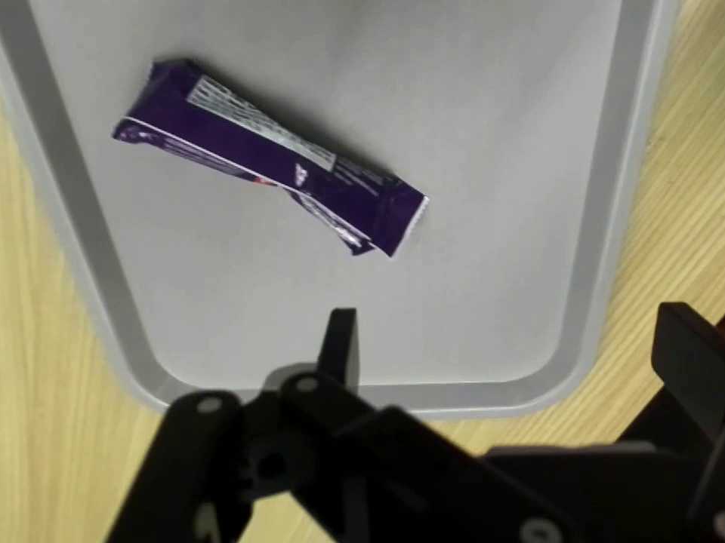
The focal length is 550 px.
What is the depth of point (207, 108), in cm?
24.9
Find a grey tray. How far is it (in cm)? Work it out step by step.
Location: (489, 113)
Edges: (47, 210), (629, 210)
Span in pixels = 629 − 47 = 582 px
Real span ≈ 30.3 cm
Distance = focal length × real span / span in pixels = 550 × 30.3 / 582 = 28.6 cm
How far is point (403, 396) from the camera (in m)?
0.378
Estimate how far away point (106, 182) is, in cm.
29.2
